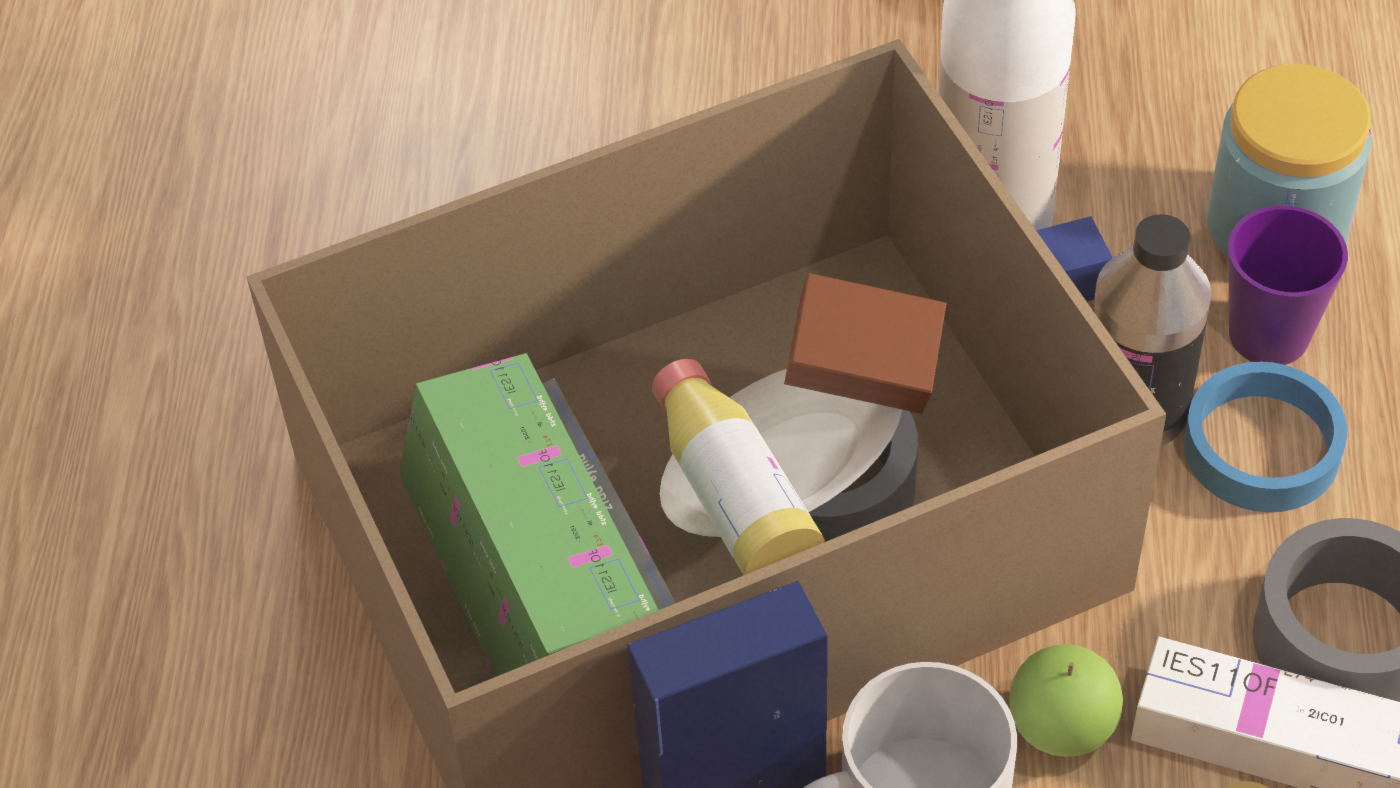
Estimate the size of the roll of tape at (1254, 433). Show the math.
Physical size ≈ 9.0 cm
Edge pixels: (1188, 417), (1342, 456)
Apparent size = √((1342 - 1188)² + (456 - 417)²) = 159 px
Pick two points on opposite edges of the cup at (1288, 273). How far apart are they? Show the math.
Physical size ≈ 9.4 cm
Edge pixels: (1288, 206), (1288, 363)
Apparent size = 363 - 206 = 157 px
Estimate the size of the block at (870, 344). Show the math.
Physical size ≈ 7.8 cm
Edge pixels: (794, 328), (936, 358)
Apparent size = √((936 - 794)² + (358 - 328)²) = 145 px
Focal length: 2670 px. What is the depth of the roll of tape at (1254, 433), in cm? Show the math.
Depth = focal length × physical size / apparent size = 2670 × 9.0 / 159 = 151.1 cm
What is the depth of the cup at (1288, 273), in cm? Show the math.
Depth = focal length × physical size / apparent size = 2670 × 9.4 / 157 = 159.9 cm
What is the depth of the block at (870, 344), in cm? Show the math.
Depth = focal length × physical size / apparent size = 2670 × 7.8 / 145 = 143.6 cm
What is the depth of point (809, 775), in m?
1.41
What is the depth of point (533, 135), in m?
1.74
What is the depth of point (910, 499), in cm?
153.6
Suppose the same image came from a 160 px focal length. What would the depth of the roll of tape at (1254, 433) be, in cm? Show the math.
Depth = focal length × physical size / apparent size = 160 × 9.0 / 159 = 9.1 cm
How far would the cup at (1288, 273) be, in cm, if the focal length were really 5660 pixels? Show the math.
Depth = focal length × physical size / apparent size = 5660 × 9.4 / 157 = 338.9 cm
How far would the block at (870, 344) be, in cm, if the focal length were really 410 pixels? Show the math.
Depth = focal length × physical size / apparent size = 410 × 7.8 / 145 = 22.1 cm
